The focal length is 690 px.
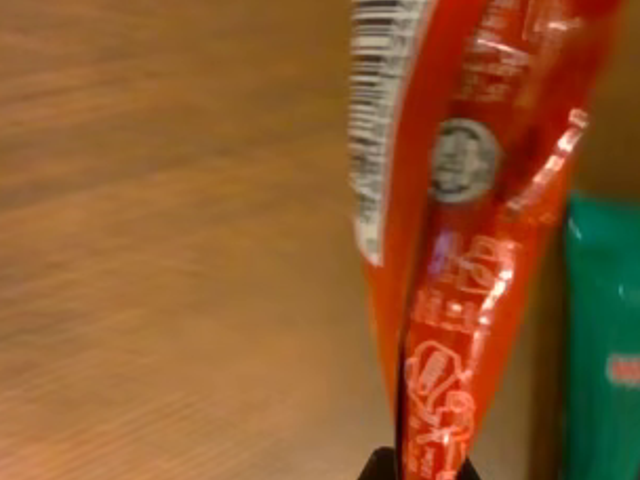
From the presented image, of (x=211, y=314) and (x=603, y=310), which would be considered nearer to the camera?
(x=211, y=314)

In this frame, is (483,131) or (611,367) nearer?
(483,131)

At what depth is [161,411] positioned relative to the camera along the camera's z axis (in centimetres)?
18.7

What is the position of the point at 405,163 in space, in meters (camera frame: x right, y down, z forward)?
(0.009, -0.008, 0.070)

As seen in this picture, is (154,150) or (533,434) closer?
(154,150)

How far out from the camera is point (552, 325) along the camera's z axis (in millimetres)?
234

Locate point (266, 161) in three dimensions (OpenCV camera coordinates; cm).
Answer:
(-1.5, -2.3, 20.1)

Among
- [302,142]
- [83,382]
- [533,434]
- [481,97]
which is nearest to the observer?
[481,97]

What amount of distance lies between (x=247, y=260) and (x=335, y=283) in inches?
1.08

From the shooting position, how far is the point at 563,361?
0.768ft

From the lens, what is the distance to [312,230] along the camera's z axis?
0.204 meters

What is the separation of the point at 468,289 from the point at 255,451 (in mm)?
142

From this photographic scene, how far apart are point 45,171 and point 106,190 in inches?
0.58

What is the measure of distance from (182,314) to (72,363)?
28 mm

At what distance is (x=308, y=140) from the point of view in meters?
0.206

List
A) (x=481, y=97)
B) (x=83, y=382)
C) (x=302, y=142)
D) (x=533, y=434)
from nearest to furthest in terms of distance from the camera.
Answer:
(x=481, y=97), (x=83, y=382), (x=302, y=142), (x=533, y=434)

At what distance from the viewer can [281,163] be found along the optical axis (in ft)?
0.663

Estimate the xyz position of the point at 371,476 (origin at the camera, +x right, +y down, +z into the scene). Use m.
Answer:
(0.006, 0.028, 0.081)

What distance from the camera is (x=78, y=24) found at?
7.28 inches

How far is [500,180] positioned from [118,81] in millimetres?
144

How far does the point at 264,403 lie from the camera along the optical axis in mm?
197

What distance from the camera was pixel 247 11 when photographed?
0.201 meters

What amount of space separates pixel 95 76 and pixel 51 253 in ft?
0.153
